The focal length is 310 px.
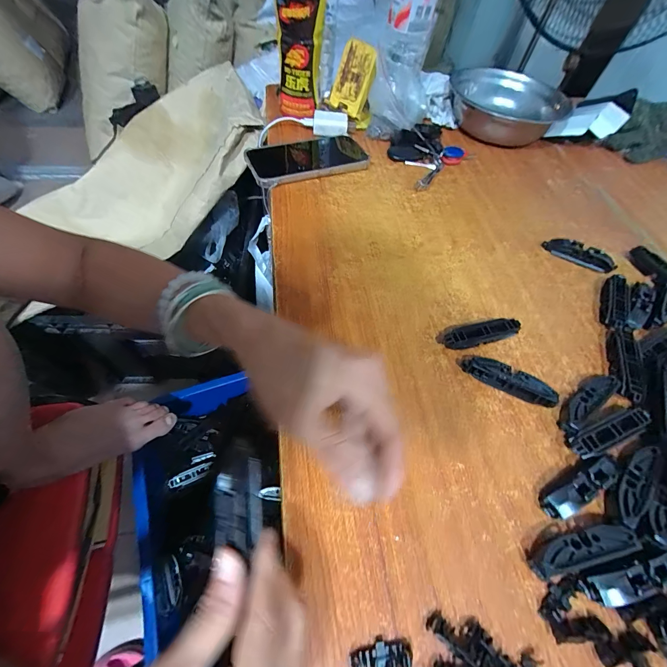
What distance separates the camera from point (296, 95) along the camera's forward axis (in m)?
0.478

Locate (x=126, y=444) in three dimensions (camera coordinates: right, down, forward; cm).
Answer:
(-26.9, 14.3, 39.8)

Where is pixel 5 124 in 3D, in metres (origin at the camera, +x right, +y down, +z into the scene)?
(-1.634, -1.039, 1.525)

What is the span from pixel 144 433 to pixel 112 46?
133.5 cm

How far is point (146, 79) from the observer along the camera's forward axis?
1053 millimetres

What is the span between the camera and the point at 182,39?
1.059 metres

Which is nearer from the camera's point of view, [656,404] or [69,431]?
[656,404]

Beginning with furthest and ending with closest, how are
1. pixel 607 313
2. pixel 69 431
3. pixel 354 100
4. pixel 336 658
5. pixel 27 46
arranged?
pixel 27 46, pixel 354 100, pixel 69 431, pixel 607 313, pixel 336 658

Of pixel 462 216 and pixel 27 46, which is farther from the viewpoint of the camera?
pixel 27 46

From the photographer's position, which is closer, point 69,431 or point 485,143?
point 69,431

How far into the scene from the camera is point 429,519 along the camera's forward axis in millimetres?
216

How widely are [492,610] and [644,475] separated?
0.495ft

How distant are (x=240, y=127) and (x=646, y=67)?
73.3cm

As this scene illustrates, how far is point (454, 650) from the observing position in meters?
0.179

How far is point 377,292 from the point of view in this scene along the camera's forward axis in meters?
0.327

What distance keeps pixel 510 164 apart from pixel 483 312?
32.7 cm

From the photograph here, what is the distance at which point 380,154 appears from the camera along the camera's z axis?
1.566 ft

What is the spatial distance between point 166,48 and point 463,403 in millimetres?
1513

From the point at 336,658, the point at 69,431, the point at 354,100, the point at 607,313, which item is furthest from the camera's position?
the point at 354,100

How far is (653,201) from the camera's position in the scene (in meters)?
0.466

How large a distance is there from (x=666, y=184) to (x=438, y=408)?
58.6cm

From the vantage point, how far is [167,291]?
0.718 ft

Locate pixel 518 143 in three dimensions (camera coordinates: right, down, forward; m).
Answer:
(0.307, -0.316, 0.510)
